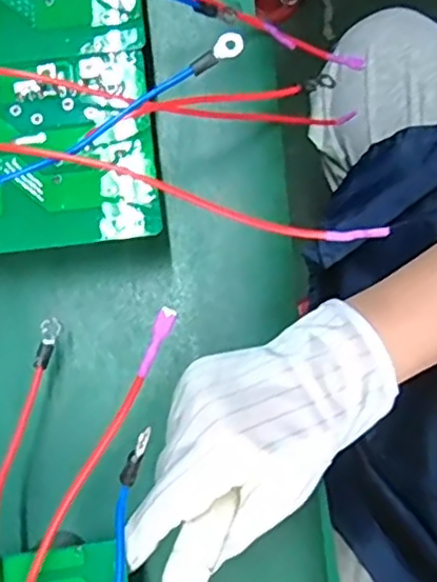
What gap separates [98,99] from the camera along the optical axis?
35.6 cm

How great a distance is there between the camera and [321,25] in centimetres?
118.7

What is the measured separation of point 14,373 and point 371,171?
39.6 cm

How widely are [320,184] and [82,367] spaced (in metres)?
0.441

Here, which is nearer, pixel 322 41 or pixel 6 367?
pixel 6 367

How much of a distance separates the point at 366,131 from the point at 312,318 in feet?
1.083

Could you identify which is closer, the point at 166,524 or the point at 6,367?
the point at 166,524

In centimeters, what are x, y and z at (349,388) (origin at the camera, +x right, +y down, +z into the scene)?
(6.4, 4.8, 34.4)

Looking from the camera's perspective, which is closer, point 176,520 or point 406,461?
point 176,520

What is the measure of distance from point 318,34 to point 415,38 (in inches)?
23.33

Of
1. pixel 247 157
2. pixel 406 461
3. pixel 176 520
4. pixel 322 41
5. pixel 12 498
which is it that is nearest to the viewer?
pixel 176 520

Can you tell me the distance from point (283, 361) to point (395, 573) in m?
0.211

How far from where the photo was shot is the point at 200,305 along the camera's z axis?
397 millimetres

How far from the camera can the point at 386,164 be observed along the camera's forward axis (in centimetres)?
61.6

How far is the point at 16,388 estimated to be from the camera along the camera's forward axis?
38.9 centimetres

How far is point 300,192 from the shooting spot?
29.92 inches

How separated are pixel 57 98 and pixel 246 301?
6.33 inches

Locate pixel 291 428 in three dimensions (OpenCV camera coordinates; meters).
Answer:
(0.034, 0.065, 0.328)

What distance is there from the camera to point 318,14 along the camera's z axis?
1.181 m

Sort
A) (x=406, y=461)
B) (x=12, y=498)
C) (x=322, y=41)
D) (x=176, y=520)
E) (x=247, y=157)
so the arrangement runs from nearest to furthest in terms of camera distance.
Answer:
(x=176, y=520)
(x=12, y=498)
(x=247, y=157)
(x=406, y=461)
(x=322, y=41)

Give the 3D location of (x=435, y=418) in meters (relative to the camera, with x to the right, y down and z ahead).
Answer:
(0.144, 0.084, 0.471)

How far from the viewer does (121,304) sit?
397mm

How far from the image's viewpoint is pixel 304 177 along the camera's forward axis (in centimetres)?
75.2
